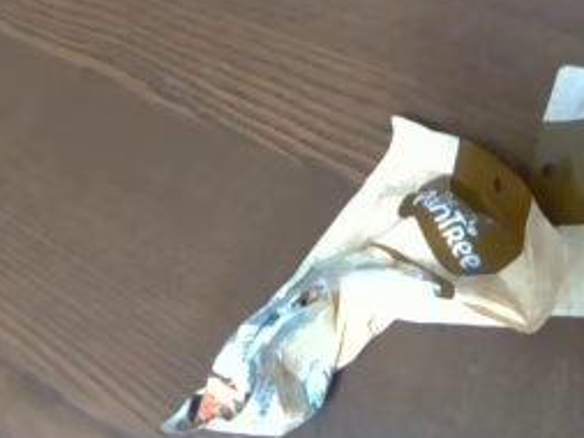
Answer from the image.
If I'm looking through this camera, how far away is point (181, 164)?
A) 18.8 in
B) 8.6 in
A)
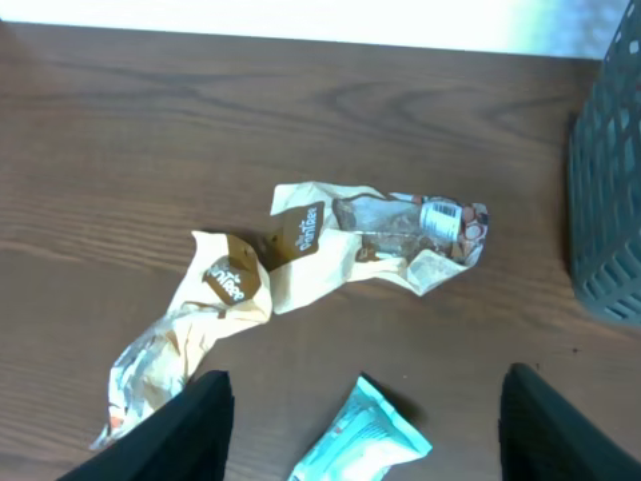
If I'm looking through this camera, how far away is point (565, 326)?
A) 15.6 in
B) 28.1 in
A)
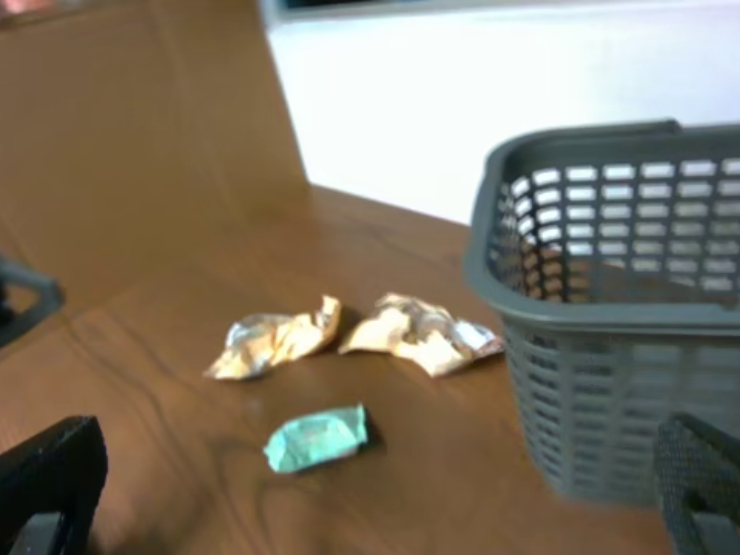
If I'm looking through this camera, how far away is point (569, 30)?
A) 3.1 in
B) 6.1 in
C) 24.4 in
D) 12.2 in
C)
